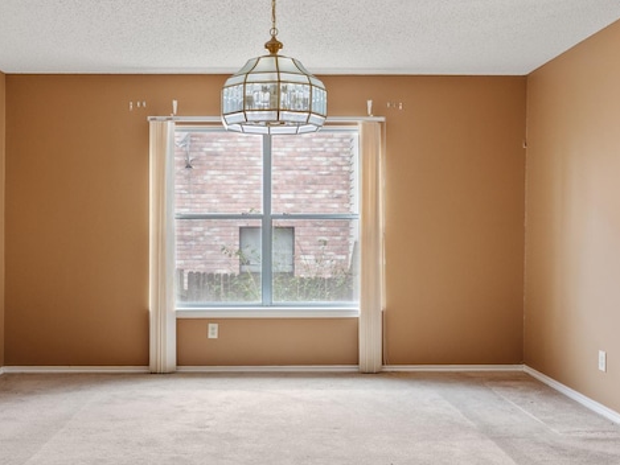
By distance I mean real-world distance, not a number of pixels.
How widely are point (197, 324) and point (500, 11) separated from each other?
3.33 meters

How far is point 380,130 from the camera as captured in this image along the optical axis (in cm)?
572

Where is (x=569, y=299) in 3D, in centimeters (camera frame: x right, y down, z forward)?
(188, 49, 500)

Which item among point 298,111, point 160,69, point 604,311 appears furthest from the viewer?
point 160,69

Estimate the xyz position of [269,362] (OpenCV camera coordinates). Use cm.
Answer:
(-35, 111, 569)

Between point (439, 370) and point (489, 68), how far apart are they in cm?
254

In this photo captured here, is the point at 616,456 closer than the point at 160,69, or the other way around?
the point at 616,456

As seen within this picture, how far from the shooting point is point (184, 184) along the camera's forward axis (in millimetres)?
5747

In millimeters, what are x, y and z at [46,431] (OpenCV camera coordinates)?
(-1572, 1190, 3915)

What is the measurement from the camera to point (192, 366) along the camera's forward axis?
564 cm

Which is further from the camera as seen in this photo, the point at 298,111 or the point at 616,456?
the point at 616,456

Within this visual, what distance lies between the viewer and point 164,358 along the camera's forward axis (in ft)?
18.1

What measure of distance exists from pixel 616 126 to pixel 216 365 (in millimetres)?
3516

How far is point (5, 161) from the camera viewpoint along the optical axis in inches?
217

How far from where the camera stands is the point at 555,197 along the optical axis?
17.2ft

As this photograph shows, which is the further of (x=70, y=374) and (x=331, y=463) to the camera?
(x=70, y=374)

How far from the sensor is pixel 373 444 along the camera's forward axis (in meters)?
3.78

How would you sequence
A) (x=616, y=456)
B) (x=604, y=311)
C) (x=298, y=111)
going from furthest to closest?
(x=604, y=311) → (x=616, y=456) → (x=298, y=111)

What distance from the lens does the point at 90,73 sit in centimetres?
556

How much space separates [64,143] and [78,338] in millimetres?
1655

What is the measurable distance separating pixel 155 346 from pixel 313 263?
1.52 meters

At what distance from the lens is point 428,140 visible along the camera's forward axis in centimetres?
578

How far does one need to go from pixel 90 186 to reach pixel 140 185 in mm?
421
